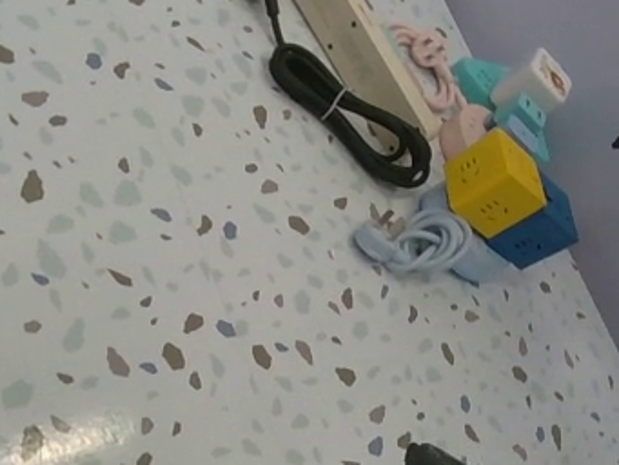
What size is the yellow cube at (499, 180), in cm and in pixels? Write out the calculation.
Actual size ≈ 8.2 cm
Edges: (456, 211), (532, 158)
Size in pixels = sqrt((532 - 456)^2 + (211 - 158)^2) = 93 px
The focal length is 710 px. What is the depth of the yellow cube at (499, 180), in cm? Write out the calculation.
Distance = focal length * actual size / size in pixels = 710 * 8.2 / 93 = 62.6 cm
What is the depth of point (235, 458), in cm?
45.4
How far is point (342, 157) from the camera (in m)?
0.635
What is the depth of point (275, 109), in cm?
60.5
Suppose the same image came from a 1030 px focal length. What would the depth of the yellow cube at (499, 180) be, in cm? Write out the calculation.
Distance = focal length * actual size / size in pixels = 1030 * 8.2 / 93 = 90.8 cm
